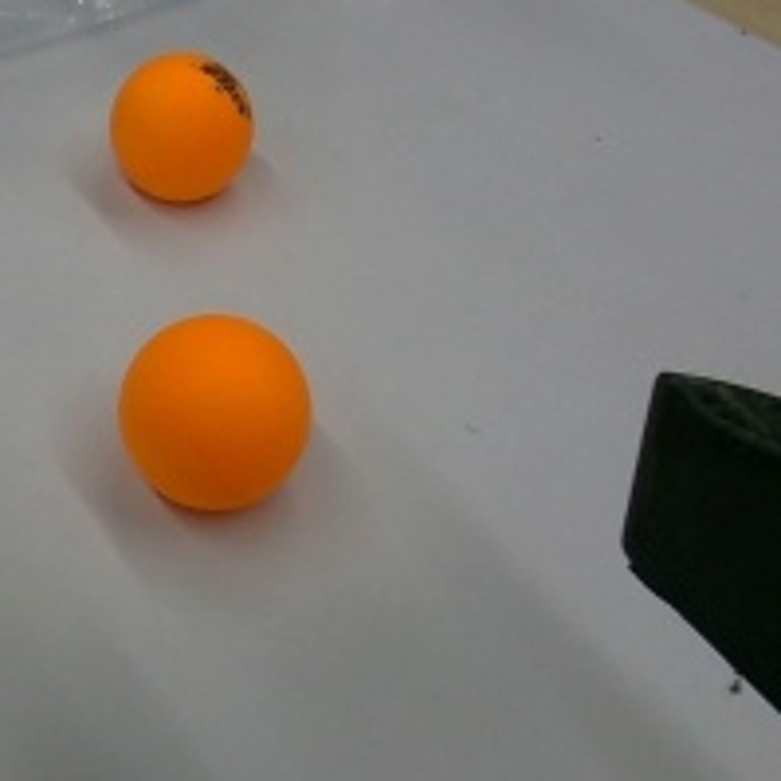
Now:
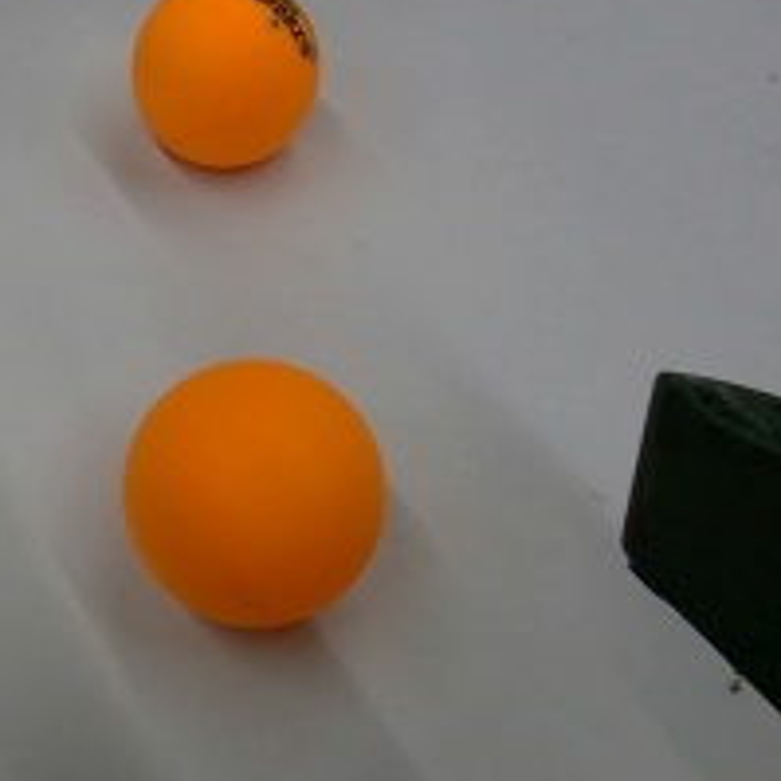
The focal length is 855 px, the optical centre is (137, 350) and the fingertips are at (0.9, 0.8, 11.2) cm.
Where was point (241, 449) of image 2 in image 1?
[206, 369]
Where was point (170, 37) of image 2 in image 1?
[139, 100]
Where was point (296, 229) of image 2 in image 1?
[240, 246]
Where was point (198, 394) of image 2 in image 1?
[172, 337]
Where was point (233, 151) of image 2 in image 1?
[189, 186]
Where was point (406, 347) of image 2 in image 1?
[329, 330]
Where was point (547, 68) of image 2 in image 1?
[429, 130]
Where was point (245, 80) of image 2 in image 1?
[196, 131]
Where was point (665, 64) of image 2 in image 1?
[519, 127]
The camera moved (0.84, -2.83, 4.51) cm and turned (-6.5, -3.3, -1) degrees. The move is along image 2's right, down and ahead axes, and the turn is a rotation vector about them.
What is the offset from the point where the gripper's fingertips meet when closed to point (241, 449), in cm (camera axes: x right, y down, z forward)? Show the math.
Match in image 1: (206, 369)
Lens distortion: small
Corrected for the turn = (206, 369) rotated by (6.5, 3.3, 1) degrees = (257, 273)
Parallax in y = 273 − 449 = -176 px
Pixels from centre = 273 − 350 = -77 px
Depth = (focal length × move down − pixels from centre × move ahead) ÷ parallax = (855 × (-2.83) − (-77) × 4.51) ÷ (-176) = (-2419.65 − (-347.27)) ÷ (-176) = -2072.38 ÷ (-176) = 11.8 cm
Right of the camera = (x − centre x) × depth ÷ focal length = (241 − 137) × 11.8 ÷ 855 = 1.4 cm
Down from the camera = (y − centre y) × depth ÷ focal length = (449 − 350) × 11.8 ÷ 855 = 1.4 cm
From the fingertips = (right, down, depth) − fingertips = (1.4, 1.4, 11.8) − (0.9, 0.8, 11.2) = (0.5, 0.6, 0.6) cm
Between the fingers? yes
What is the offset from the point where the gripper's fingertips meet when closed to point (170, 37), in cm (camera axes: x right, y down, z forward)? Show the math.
Match in image 1: (139, 100)
Lens distortion: small
Corrected for the turn = (139, 100) rotated by (6.5, 3.3, 1) degrees = (195, -10)
Parallax in y = -10 − 37 = -47 px
Pixels from centre = -10 − 350 = -360 px
Depth = (focal length × move down − pixels from centre × move ahead) ÷ parallax = (855 × (-2.83) − (-360) × 4.51) ÷ (-47) = (-2419.65 − (-1623.6)) ÷ (-47) = -796.05 ÷ (-47) = 16.9 cm
Right of the camera = (x − centre x) × depth ÷ focal length = (170 − 137) × 16.9 ÷ 855 = 0.7 cm
Down from the camera = (y − centre y) × depth ÷ focal length = (37 − 350) × 16.9 ÷ 855 = -6.2 cm
From the fingertips = (right, down, depth) − fingertips = (0.7, -6.2, 16.9) − (0.9, 0.8, 11.2) = (-0.2, -7.0, 5.7) cm
Between the fingers? no
